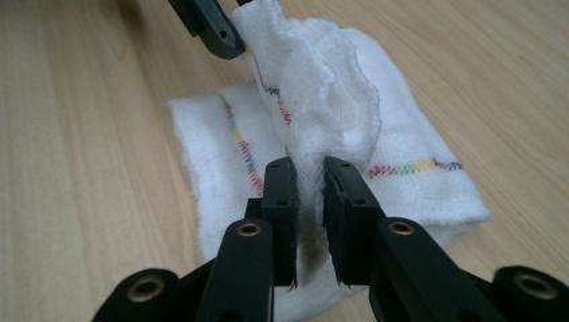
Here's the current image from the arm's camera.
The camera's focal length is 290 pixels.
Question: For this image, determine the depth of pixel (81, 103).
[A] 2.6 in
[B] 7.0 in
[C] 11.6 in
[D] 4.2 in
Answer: B

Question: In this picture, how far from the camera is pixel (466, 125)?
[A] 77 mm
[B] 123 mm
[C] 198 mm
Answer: C

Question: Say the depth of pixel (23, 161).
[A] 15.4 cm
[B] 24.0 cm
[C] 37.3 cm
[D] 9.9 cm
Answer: A

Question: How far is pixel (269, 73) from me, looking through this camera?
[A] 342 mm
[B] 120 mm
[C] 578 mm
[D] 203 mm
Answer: B

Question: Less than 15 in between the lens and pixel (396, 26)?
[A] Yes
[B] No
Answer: A

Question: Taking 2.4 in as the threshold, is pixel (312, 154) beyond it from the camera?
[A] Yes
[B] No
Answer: A

